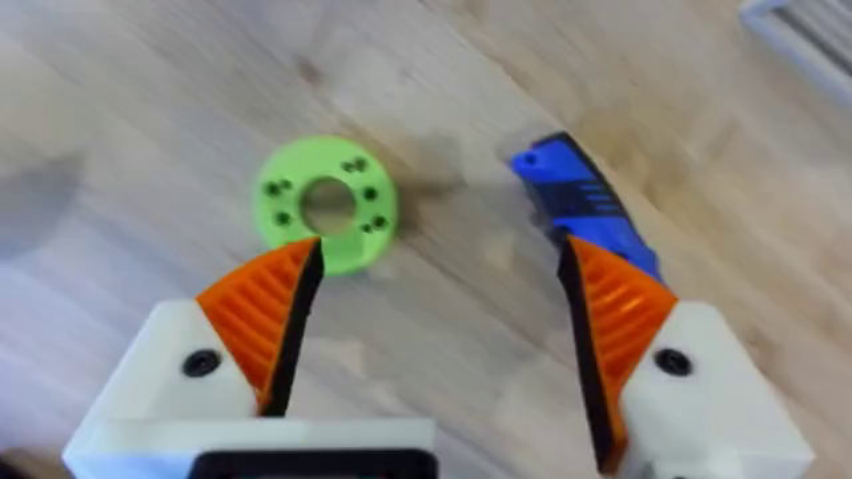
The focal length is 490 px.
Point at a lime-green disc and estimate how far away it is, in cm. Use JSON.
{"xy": [317, 159], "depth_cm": 30.5}
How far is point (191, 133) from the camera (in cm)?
31.1
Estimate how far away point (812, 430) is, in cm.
39.2
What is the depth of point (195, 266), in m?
0.320
